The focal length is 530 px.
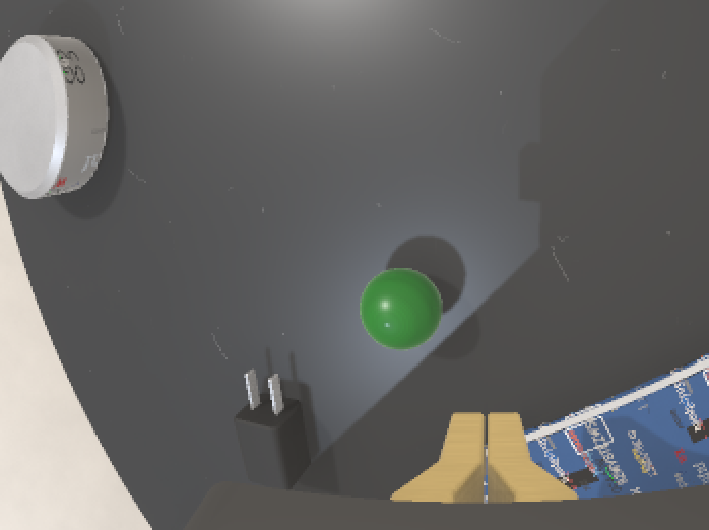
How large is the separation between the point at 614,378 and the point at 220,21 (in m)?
0.223

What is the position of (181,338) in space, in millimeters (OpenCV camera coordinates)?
(-92, 39, 269)

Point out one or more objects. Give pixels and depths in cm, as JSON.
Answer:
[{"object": "plug", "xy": [273, 435], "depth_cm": 22.5}, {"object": "ball", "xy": [401, 309], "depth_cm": 17.9}, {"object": "can", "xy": [47, 114], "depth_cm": 22.3}]

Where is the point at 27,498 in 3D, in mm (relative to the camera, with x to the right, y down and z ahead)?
(-289, 202, 368)

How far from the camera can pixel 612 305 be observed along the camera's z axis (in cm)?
17.8

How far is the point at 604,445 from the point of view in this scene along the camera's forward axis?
18.4cm

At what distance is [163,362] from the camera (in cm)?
28.1

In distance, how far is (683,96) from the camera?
14.7 centimetres

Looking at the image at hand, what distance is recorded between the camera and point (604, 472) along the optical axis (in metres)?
0.187

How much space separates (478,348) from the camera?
0.669ft

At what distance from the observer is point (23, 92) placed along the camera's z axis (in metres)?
0.229

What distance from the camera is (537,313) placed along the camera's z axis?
190 millimetres
